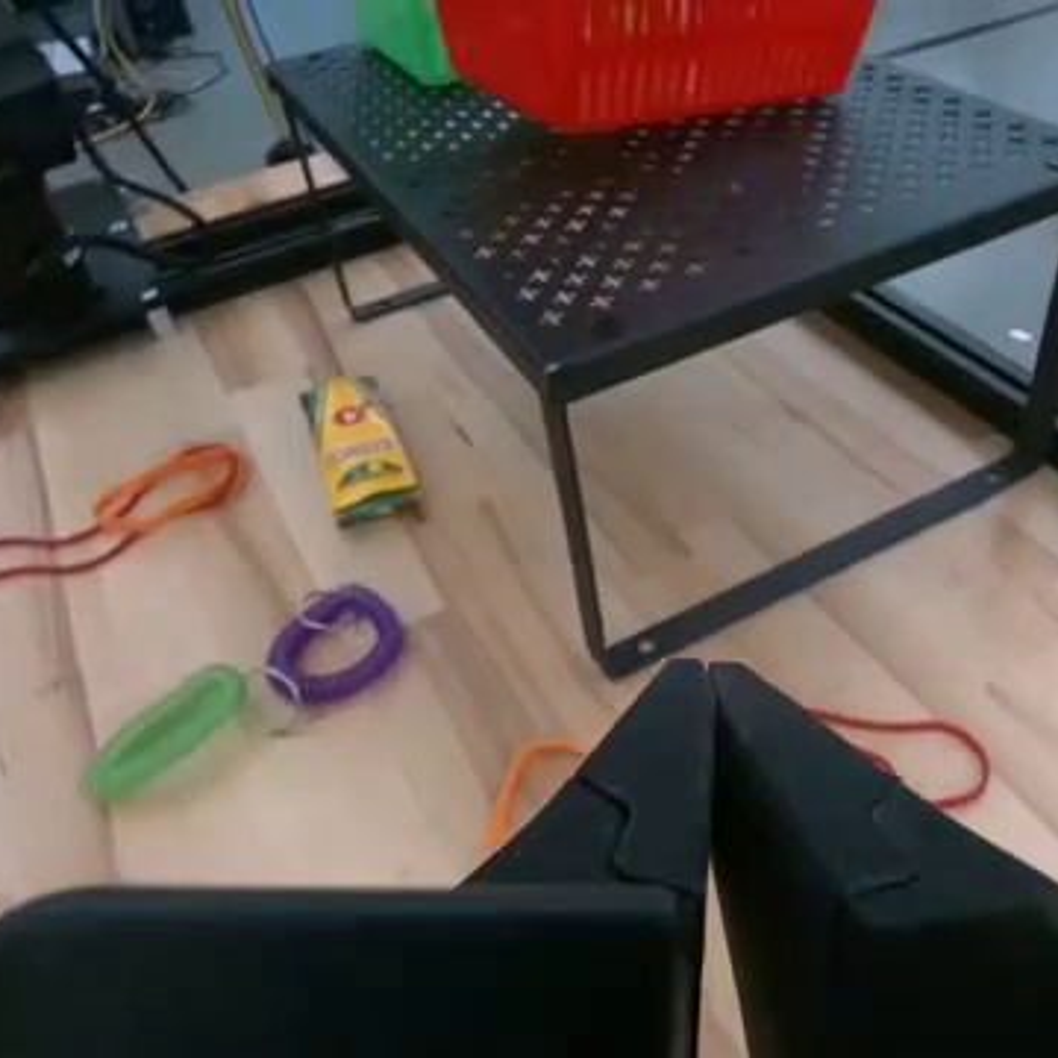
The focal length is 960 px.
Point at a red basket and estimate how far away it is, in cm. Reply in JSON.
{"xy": [601, 63], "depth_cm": 32.9}
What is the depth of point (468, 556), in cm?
39.6
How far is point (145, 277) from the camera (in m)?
0.548
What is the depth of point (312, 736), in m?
0.336
